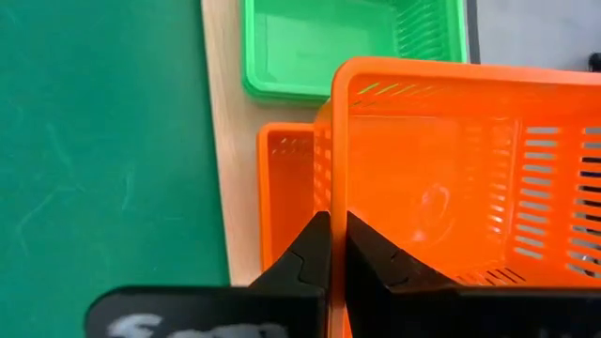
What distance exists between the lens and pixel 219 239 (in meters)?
0.256

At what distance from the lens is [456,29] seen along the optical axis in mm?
221

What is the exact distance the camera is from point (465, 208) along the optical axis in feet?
0.598

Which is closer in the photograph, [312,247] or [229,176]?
[312,247]

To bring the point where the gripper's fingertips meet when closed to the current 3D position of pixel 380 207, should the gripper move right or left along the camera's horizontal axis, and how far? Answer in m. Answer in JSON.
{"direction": "right", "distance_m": 0.033}

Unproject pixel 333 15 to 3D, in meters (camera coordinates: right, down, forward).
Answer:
(0.026, -0.130, 0.253)

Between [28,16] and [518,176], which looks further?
[28,16]

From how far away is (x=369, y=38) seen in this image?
0.867 feet

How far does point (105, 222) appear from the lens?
22.7cm

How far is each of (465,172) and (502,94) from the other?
70mm

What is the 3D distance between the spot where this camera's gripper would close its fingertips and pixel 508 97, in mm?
91

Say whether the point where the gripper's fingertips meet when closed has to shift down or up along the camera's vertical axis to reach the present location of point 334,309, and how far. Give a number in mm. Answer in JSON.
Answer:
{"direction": "down", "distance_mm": 20}

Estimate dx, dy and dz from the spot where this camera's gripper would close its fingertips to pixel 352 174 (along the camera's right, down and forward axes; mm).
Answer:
(16, -17, 55)

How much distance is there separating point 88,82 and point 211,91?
0.319ft

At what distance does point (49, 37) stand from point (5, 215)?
130 mm

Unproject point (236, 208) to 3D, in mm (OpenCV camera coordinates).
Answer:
(-47, 26, 217)

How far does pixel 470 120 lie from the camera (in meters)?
0.177

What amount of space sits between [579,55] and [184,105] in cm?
249.6

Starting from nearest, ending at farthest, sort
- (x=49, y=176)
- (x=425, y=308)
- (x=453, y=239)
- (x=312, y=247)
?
(x=425, y=308) < (x=312, y=247) < (x=453, y=239) < (x=49, y=176)

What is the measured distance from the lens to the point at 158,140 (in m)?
0.242

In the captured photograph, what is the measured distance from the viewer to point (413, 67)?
0.091 meters

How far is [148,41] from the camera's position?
0.243m

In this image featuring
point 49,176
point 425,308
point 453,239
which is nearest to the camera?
point 425,308

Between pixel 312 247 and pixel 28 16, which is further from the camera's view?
pixel 28 16

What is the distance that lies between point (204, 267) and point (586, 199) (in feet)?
0.837

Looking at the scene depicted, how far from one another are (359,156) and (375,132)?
16 mm

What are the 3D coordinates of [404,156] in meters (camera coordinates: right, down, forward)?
(0.057, -0.009, 0.171)
